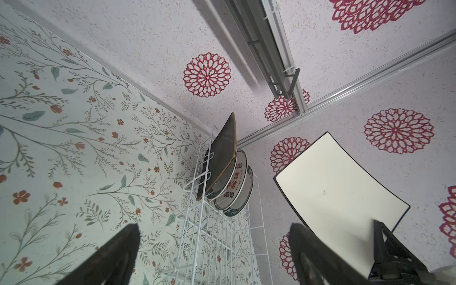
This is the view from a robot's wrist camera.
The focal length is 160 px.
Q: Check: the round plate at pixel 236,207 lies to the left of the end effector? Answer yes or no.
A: No.
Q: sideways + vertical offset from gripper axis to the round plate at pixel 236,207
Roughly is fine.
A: It's 0.07 m to the right and 0.31 m down in the gripper's frame.
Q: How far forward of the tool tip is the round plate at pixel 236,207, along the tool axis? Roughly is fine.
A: 0.30 m in the pointing direction.
